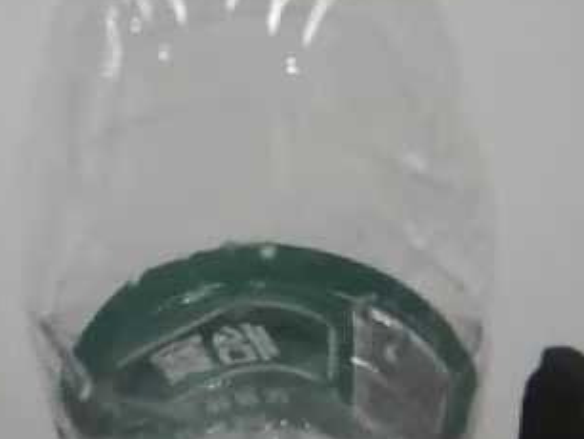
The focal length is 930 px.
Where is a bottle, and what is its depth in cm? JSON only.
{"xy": [231, 119], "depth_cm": 33.0}
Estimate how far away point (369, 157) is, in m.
0.31
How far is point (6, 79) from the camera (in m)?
0.36
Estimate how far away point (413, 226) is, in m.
0.28
